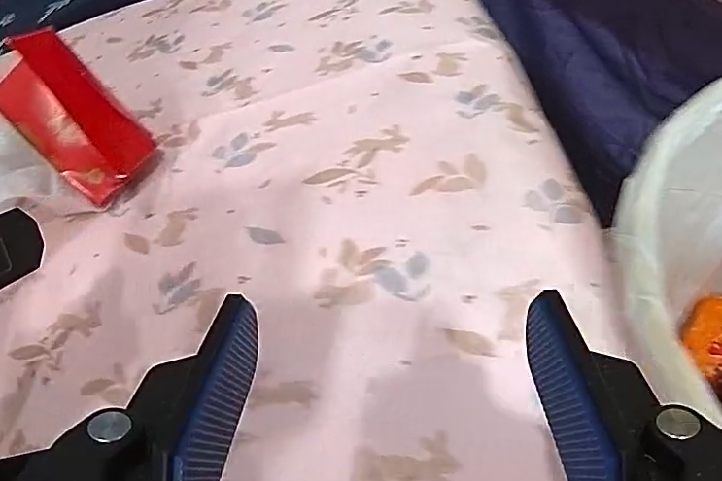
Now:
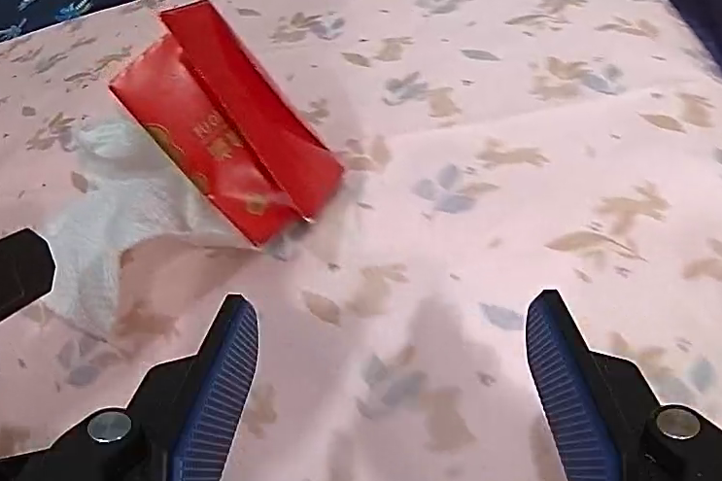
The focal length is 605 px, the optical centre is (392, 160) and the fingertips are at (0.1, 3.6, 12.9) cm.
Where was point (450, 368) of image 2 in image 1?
[228, 279]
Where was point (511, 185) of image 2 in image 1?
[285, 141]
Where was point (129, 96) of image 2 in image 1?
[3, 106]
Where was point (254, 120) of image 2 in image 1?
[84, 112]
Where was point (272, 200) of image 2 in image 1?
[107, 173]
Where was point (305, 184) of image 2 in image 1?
[126, 158]
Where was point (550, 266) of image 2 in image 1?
[303, 196]
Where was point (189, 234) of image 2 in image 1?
[54, 206]
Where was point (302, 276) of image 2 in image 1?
[127, 224]
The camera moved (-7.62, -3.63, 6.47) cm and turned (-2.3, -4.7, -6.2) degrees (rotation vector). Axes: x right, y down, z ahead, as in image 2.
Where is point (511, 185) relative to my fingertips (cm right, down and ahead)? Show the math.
Same point in image 1: (285, 141)
Lens distortion: small
Corrected for the turn = (285, 141) rotated by (2.3, 4.7, 6.2) degrees = (339, 108)
Shift in x = 339 - 511 = -172 px
Pixels from centre = 339 - 392 = -53 px
Depth = (focal length * move right - pixels from centre * move ahead) / shift = (605 * (-7.62) - (-53) * 6.47) / (-172) = (-4610.1 - (-342.91)) / (-172) = -4267.19 / (-172) = 24.8 cm
Right of the camera = (x - centre x) * depth / focal length = (511 - 392) * 24.8 / 605 = 4.9 cm
Down from the camera = (y - centre y) * depth / focal length = (185 - 160) * 24.8 / 605 = 1.0 cm
From the fingertips = (right, down, depth) - fingertips = (4.9, 1.0, 24.8) - (0.1, 3.6, 12.9) = (4.8, -2.6, 11.9) cm
Would the fingertips close on that exact spot? no
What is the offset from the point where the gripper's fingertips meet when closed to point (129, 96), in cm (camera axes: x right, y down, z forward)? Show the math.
Same point in image 1: (3, 106)
Lens distortion: too large to triangulate
Depth ≈ 21.9 cm
Right of the camera ≈ -10.2 cm
Down from the camera ≈ -2.5 cm
From the fingertips = (right, down, depth) - fingertips = (-10.2, -2.5, 21.9) - (0.1, 3.6, 12.9) = (-10.3, -6.1, 9.0) cm
Would the fingertips close on that exact spot? no
